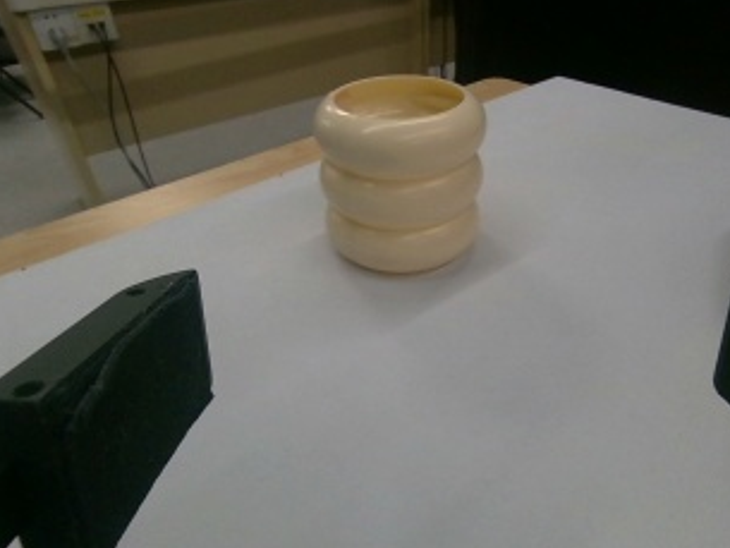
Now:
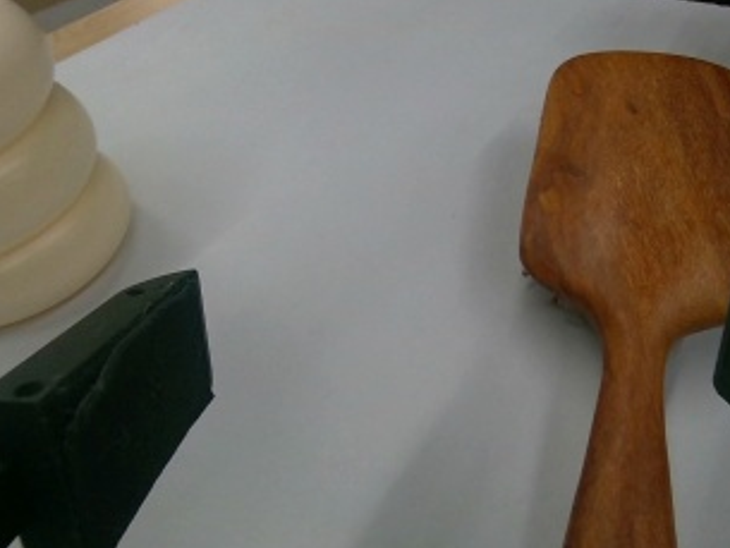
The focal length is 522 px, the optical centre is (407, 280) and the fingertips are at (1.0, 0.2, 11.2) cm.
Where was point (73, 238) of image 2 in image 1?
[446, 234]
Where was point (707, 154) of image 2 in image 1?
out of view
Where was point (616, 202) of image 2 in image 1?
out of view
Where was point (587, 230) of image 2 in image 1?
out of view
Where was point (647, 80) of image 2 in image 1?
out of view
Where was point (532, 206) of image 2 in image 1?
out of view
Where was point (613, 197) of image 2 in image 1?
out of view
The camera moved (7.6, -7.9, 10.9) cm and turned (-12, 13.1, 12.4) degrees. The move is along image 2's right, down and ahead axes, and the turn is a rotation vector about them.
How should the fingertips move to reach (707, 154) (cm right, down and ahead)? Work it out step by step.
Match in image 1: out of view, so can't triangulate
Depth by eye ≈ 18.7 cm
Right of the camera ≈ 10.9 cm
Down from the camera ≈ -4.6 cm
From the fingertips = (right, down, depth) - fingertips = (10.9, -4.6, 18.7) - (1.0, 0.2, 11.2) = (9.9, -4.8, 7.5) cm
Between the fingers? no
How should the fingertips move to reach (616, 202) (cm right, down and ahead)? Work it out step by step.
Match in image 1: out of view, so can't triangulate
Depth by eye ≈ 18.0 cm
Right of the camera = (x - centre x) * depth / focal length = (616 - 407) * 18.0 / 522 = 7.2 cm
Down from the camera = (y - centre y) * depth / focal length = (202 - 280) * 18.0 / 522 = -2.7 cm
From the fingertips = (right, down, depth) - fingertips = (7.2, -2.7, 18.0) - (1.0, 0.2, 11.2) = (6.2, -2.9, 6.8) cm
Between the fingers? no
